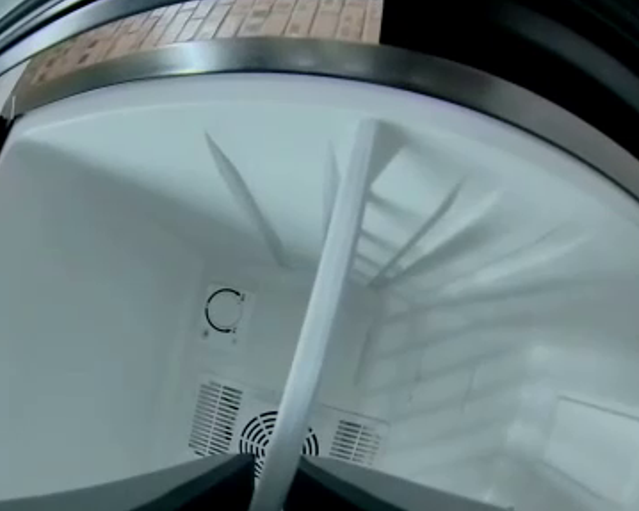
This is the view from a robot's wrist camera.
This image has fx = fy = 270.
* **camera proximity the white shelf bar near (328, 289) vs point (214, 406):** The white shelf bar near (328, 289)
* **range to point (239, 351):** 0.240 m
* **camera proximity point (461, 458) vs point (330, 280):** Point (330, 280)
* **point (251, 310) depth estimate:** 0.251 m
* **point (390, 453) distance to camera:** 0.220 m
